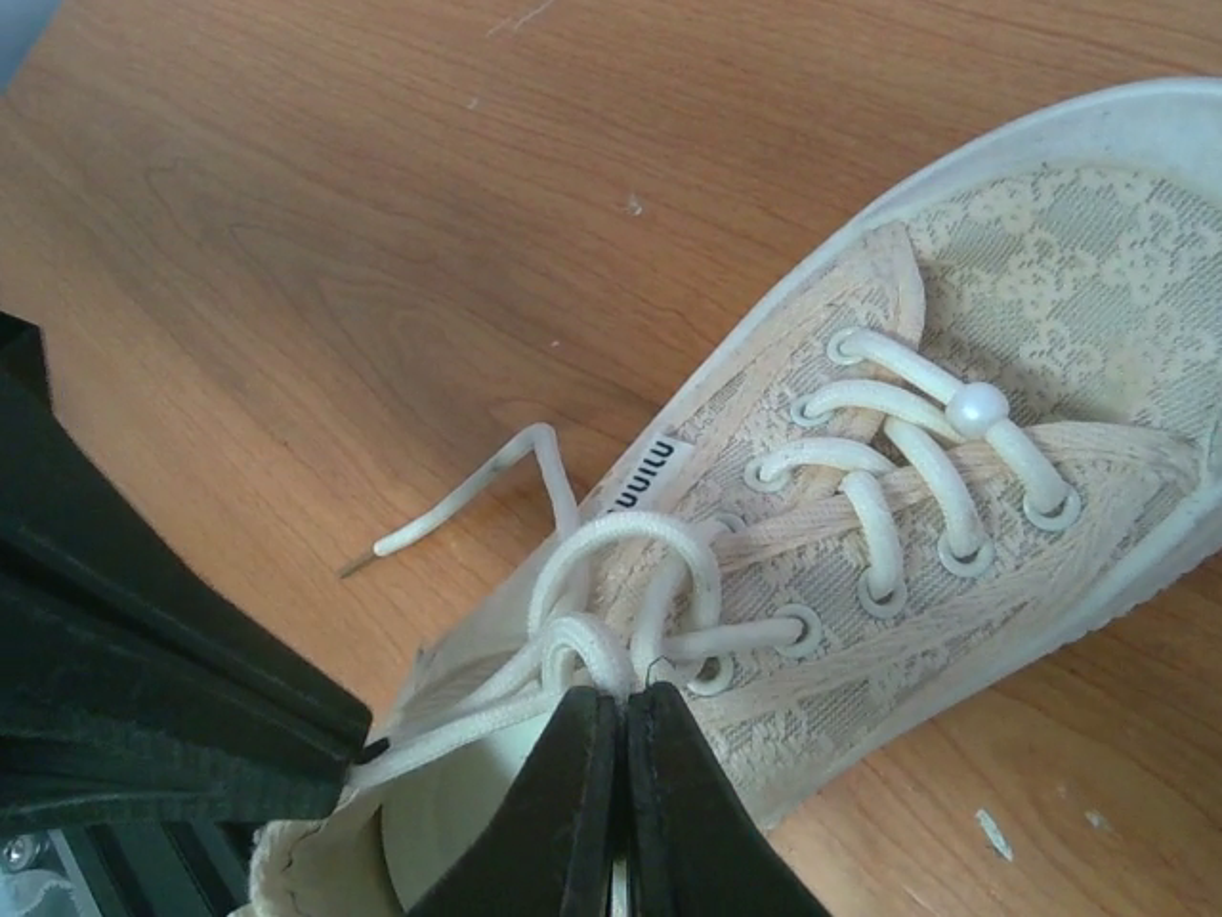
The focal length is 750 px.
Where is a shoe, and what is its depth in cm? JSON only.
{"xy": [944, 457], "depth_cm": 12.7}
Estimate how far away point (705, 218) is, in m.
0.225
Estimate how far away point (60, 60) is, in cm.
44.1
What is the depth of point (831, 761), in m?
0.126
